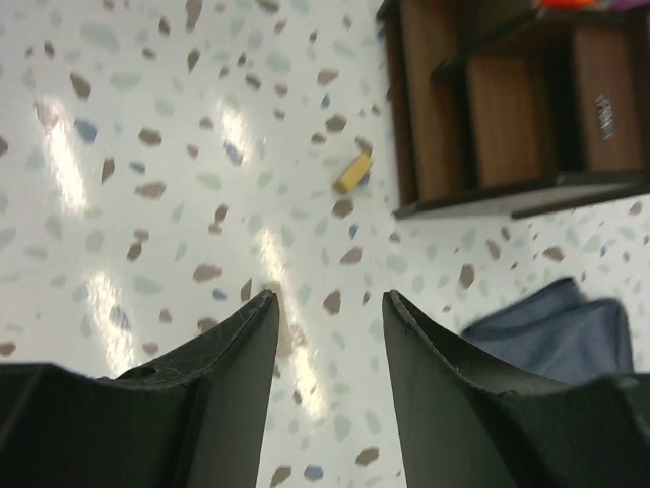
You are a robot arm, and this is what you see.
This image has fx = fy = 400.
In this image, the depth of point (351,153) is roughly 13.3 inches.
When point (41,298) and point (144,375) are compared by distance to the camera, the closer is point (144,375).
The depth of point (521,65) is 11.1 inches.
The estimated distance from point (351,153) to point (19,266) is 10.0 inches.
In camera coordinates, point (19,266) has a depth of 10.4 inches.
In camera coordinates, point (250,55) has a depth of 12.5 inches.
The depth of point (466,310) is 14.1 inches.
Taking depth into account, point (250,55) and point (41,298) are 9.3 inches apart.
